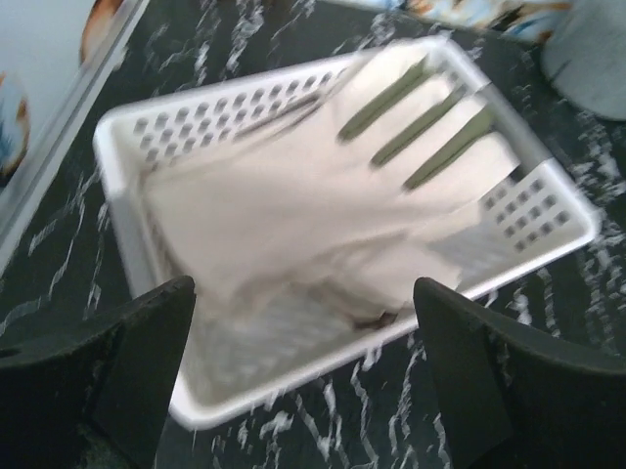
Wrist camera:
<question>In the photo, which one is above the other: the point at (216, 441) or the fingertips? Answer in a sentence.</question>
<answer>In the photo, the fingertips are above the point at (216, 441).</answer>
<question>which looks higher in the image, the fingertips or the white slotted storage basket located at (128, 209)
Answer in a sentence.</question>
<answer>In the image, the white slotted storage basket located at (128, 209) appears higher than the fingertips.</answer>
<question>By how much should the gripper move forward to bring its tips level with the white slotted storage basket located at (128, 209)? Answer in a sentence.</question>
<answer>Only counting the approach direction, the white slotted storage basket located at (128, 209) is forward of the fingertip plane by 0.093 metres.</answer>
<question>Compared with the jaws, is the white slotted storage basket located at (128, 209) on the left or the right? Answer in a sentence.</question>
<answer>The side of the gripper that the white slotted storage basket located at (128, 209) is on is the left.</answer>
